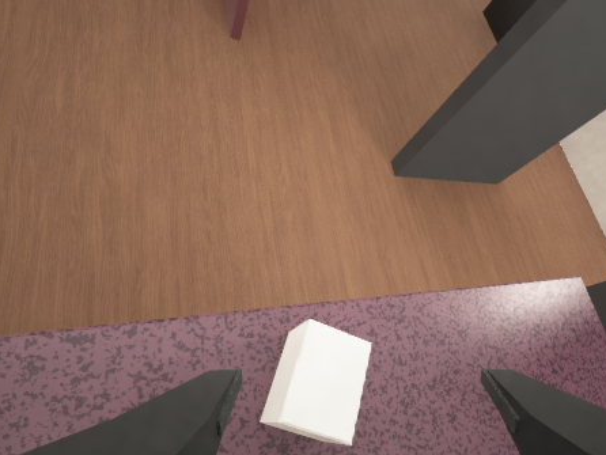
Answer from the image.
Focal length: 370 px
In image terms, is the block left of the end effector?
Yes.
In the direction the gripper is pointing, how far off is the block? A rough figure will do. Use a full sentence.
Projected onto the approach axis, the distance from the fingertips to the block comes to 0.05 metres.
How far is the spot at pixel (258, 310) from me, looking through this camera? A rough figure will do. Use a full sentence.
Along the camera's viewing axis, the spot at pixel (258, 310) is 0.21 metres out.
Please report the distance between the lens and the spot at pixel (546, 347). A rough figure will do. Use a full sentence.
The distance between the lens and the spot at pixel (546, 347) is 0.29 metres.
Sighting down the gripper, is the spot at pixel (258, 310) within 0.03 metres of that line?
No.
